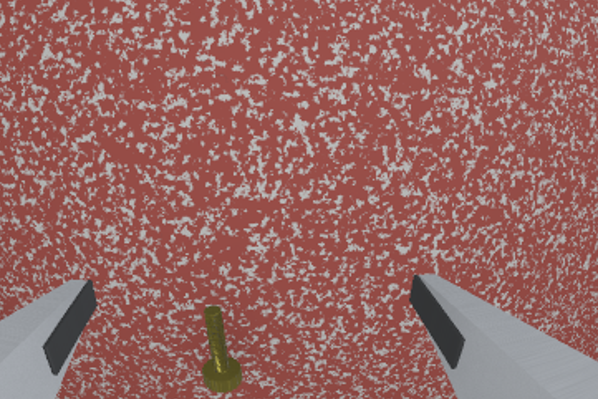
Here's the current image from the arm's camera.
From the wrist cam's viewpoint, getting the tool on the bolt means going down.
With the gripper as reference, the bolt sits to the left.
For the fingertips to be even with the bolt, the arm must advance eight centimetres.
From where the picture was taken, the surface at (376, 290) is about twenty-two centimetres away.
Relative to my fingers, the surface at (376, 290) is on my right.
